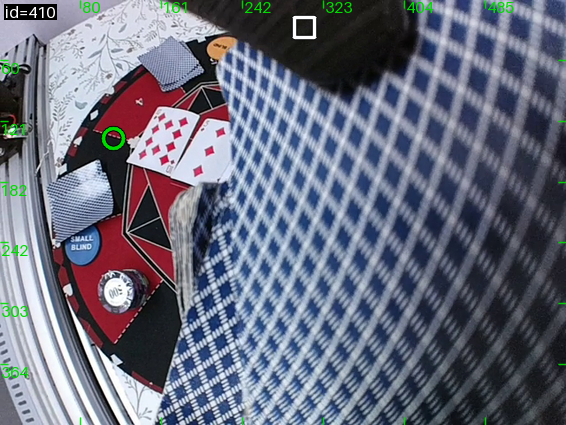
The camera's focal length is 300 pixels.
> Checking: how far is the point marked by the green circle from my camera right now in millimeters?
324
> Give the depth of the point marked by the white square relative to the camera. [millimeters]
31
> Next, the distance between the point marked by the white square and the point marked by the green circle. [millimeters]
368
